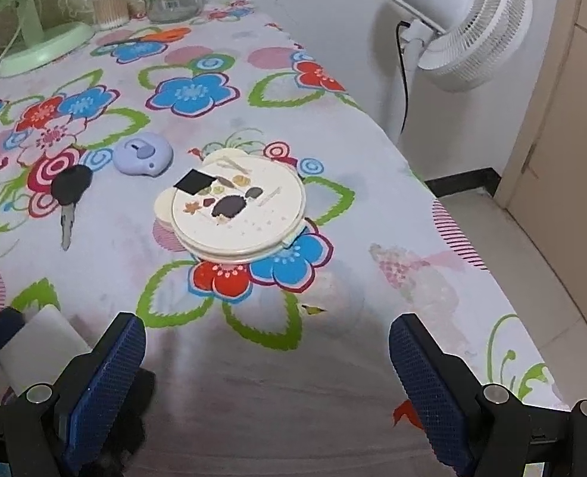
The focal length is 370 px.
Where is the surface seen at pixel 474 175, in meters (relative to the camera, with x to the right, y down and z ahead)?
(0.657, -0.219, 1.200)

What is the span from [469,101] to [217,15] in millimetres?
775

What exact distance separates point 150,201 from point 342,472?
0.568 feet

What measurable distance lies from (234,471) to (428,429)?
0.239 ft

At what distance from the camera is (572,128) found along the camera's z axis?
807 millimetres

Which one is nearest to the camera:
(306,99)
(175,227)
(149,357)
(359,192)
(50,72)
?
(149,357)

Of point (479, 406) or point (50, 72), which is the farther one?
point (50, 72)

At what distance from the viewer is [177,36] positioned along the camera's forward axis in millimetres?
398

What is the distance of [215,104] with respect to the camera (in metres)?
0.27

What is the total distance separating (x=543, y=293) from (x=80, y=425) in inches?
50.06

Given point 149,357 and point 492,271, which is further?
point 492,271

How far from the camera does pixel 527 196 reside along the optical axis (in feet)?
3.53

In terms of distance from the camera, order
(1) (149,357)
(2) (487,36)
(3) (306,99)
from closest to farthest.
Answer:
(1) (149,357), (3) (306,99), (2) (487,36)

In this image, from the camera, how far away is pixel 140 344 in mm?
110

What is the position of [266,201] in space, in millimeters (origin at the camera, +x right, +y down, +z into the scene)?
(-14, -19, 190)

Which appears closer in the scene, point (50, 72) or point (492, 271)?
point (50, 72)

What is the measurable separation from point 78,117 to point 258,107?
16.5 cm

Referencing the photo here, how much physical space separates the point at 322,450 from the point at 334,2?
2.477ft

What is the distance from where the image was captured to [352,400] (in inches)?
5.21

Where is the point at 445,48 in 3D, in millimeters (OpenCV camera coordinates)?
(275, -330, 547)

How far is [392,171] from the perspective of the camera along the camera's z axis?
21.9 centimetres

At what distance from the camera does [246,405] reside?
5.15 inches

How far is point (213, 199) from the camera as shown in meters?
0.19
